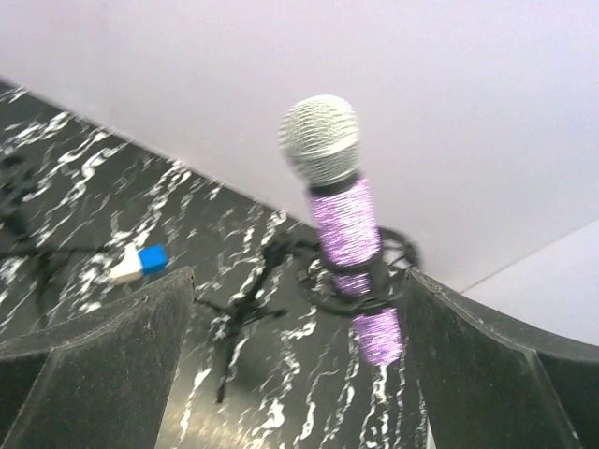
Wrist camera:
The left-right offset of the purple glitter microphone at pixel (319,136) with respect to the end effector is 13 mm to the right.
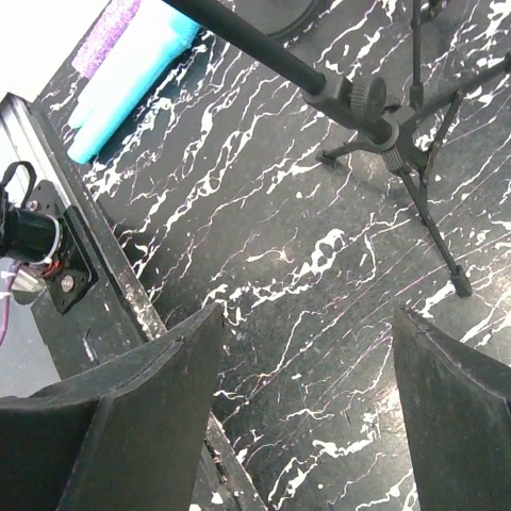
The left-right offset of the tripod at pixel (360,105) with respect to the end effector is 25 mm to the right.
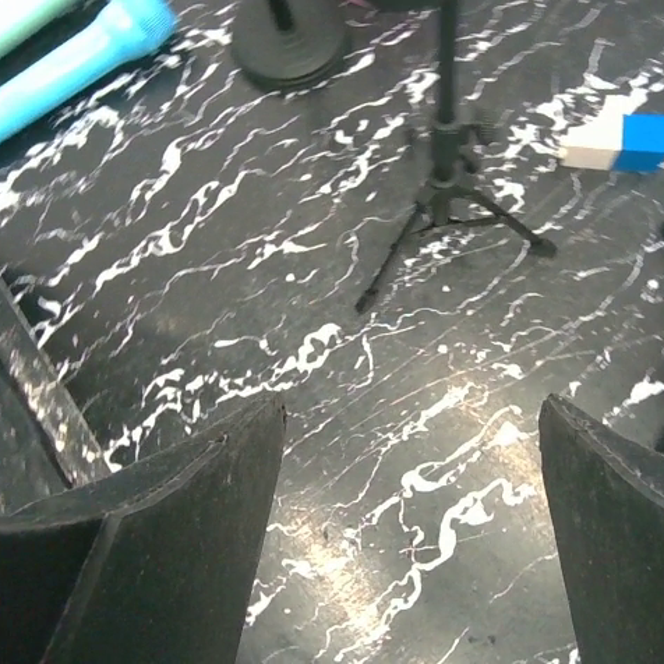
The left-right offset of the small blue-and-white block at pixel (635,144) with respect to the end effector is 172 mm to the right.
